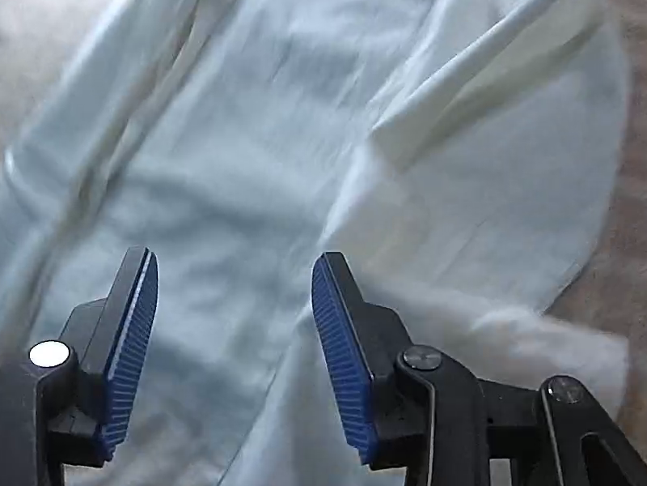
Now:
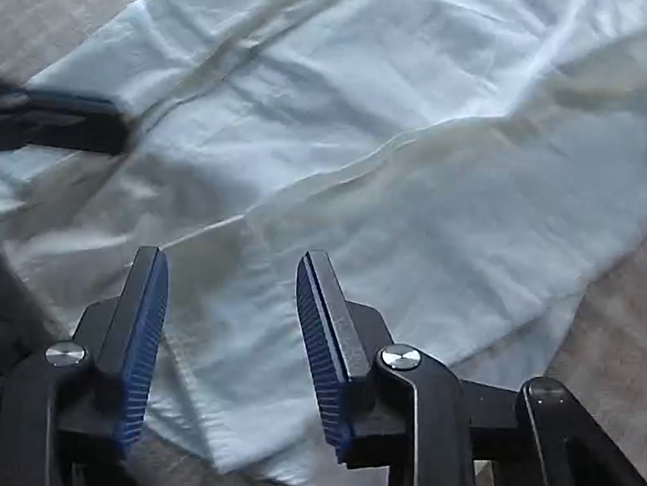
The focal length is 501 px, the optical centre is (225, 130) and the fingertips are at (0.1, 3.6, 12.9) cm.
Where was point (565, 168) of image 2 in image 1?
[483, 190]
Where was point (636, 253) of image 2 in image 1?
[594, 263]
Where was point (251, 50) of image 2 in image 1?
[111, 175]
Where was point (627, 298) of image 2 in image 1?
[595, 318]
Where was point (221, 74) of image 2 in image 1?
[90, 213]
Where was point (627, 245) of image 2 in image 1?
[580, 262]
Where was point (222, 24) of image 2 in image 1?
[79, 157]
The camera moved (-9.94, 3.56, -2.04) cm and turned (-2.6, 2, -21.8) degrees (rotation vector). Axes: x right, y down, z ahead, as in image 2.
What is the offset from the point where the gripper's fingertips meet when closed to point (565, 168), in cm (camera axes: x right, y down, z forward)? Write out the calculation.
Match in image 1: (483, 190)
Lens distortion: too large to triangulate
Depth by eye ≈ 23.9 cm
Right of the camera ≈ 19.5 cm
Down from the camera ≈ 2.1 cm
From the fingertips = (right, down, depth) - fingertips = (19.5, 2.1, 23.9) - (0.1, 3.6, 12.9) = (19.4, -1.5, 11.0) cm
Between the fingers? no
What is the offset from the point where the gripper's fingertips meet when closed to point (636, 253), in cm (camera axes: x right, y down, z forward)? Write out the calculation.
Match in image 1: (594, 263)
Lens distortion: too large to triangulate
Depth by eye ≈ 19.1 cm
Right of the camera ≈ 21.5 cm
Down from the camera ≈ 6.4 cm
From the fingertips = (right, down, depth) - fingertips = (21.5, 6.4, 19.1) - (0.1, 3.6, 12.9) = (21.4, 2.8, 6.2) cm
Between the fingers? no
